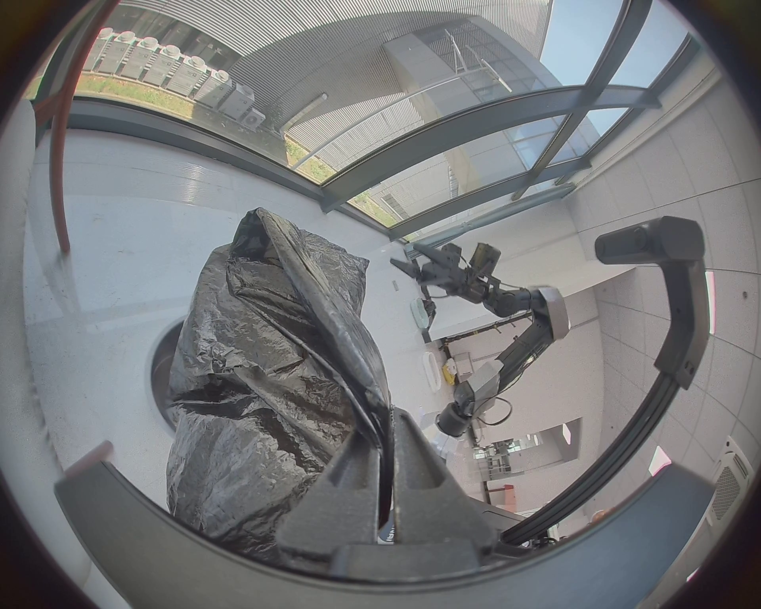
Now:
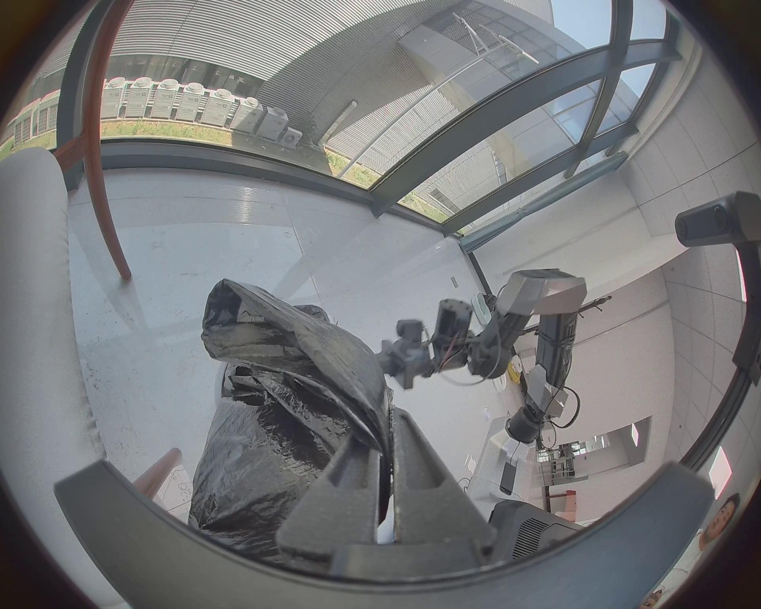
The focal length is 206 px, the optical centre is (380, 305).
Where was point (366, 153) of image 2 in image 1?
[325, 147]
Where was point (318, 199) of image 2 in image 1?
[268, 187]
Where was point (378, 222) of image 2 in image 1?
[325, 218]
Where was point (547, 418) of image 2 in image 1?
[477, 415]
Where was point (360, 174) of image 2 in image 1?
[316, 168]
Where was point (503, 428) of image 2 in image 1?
[433, 422]
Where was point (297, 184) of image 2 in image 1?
[249, 168]
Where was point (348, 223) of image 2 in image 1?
[295, 215]
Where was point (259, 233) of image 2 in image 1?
[202, 215]
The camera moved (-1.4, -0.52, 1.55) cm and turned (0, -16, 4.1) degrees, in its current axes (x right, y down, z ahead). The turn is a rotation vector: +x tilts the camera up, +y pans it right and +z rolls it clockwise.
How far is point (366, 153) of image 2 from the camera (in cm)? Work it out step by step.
Same point in image 1: (325, 147)
Lens distortion: too large to triangulate
Depth by eye ≈ 83.3 cm
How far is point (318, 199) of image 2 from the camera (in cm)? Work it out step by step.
Same point in image 1: (268, 187)
Lens distortion: too large to triangulate
Depth by eye ≈ 86.2 cm
